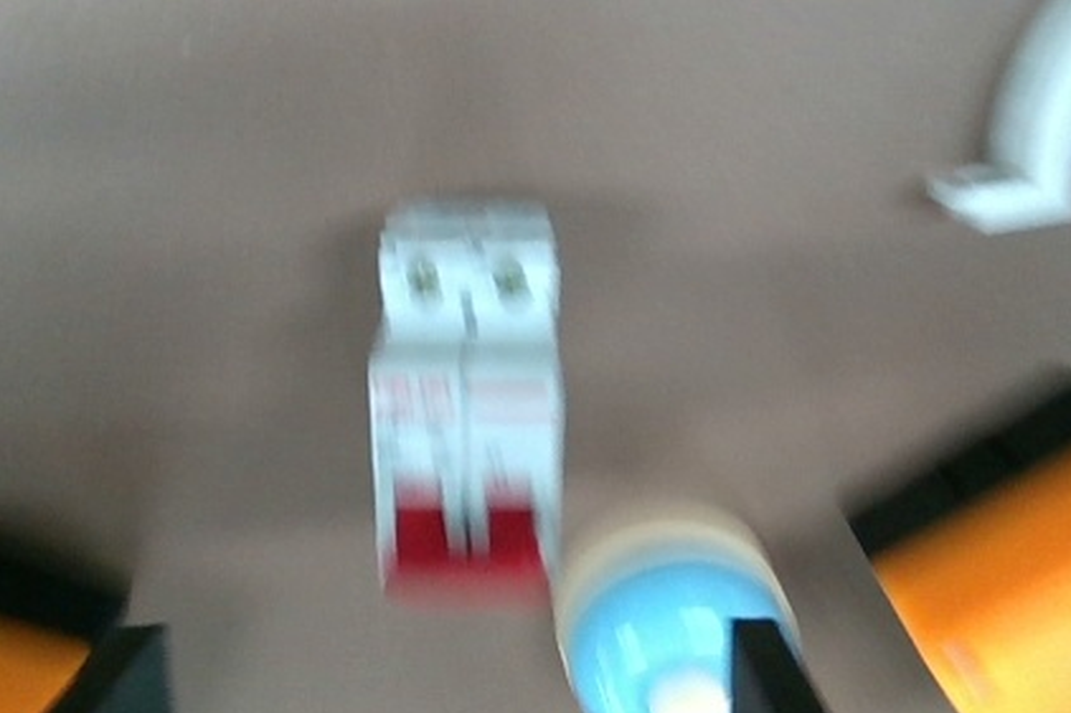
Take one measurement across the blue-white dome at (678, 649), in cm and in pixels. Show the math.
Physical span ≈ 5.9 cm
Edges: (579, 699), (783, 597)
Span in pixels = √((783 - 579)² + (699 - 597)²) = 228 px
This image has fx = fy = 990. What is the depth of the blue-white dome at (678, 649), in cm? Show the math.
Depth = focal length · physical span / span in pixels = 990 · 5.9 / 228 = 25.6 cm
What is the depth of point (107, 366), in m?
0.26
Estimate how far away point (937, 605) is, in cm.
21.9
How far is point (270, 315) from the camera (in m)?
0.25
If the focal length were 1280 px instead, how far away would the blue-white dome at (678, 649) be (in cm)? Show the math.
Depth = focal length · physical span / span in pixels = 1280 · 5.9 / 228 = 33.1 cm
